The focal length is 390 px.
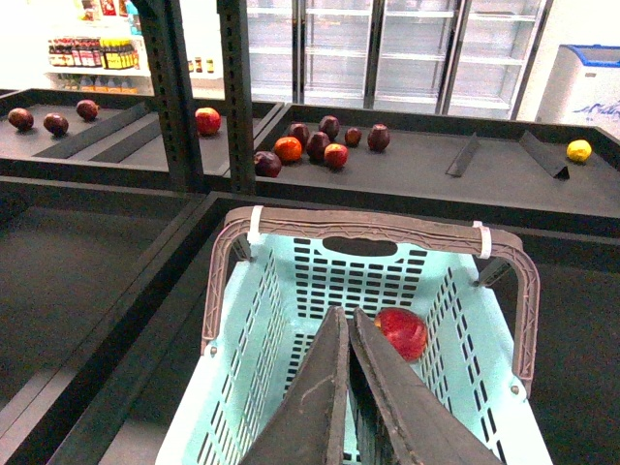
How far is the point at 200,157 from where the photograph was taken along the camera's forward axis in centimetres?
93.2

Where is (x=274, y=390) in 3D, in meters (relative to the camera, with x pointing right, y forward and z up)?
(-0.048, 0.530, -0.213)

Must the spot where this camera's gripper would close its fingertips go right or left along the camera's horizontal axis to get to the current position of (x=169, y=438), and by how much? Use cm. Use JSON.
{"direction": "left", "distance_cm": 11.5}

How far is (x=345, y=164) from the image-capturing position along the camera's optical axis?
1.236m

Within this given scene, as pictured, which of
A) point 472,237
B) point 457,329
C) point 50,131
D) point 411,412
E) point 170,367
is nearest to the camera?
point 411,412

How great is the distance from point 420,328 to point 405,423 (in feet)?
1.674

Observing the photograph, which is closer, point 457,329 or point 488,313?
point 488,313

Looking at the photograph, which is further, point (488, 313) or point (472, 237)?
point (488, 313)

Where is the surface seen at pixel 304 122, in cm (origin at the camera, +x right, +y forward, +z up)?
(-2.1, 157.3, 46.2)

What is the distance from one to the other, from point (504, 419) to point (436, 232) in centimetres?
16.8

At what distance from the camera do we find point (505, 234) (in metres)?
0.332

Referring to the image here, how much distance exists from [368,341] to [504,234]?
0.290m

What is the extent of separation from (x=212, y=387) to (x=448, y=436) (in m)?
0.309

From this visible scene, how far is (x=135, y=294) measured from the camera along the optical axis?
0.596 m

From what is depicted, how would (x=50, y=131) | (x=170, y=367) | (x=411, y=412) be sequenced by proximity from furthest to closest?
1. (x=50, y=131)
2. (x=170, y=367)
3. (x=411, y=412)

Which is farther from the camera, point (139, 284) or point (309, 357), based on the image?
point (139, 284)

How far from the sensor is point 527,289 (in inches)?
12.66

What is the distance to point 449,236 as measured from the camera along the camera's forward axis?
1.085ft

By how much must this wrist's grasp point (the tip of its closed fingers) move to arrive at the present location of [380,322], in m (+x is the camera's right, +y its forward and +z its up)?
(0.094, 0.461, -0.104)

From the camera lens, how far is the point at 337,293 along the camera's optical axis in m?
0.593

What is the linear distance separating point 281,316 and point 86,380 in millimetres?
271

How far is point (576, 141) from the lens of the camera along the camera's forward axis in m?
1.307

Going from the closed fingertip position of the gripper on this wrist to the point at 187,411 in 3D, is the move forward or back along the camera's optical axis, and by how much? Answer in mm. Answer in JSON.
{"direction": "forward", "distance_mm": 207}

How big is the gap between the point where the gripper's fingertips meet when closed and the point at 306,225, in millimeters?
238

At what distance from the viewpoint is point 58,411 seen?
1.463 ft

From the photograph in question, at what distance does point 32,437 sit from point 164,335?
0.201m

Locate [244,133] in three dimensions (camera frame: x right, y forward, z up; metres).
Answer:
(-0.137, 0.811, 0.216)
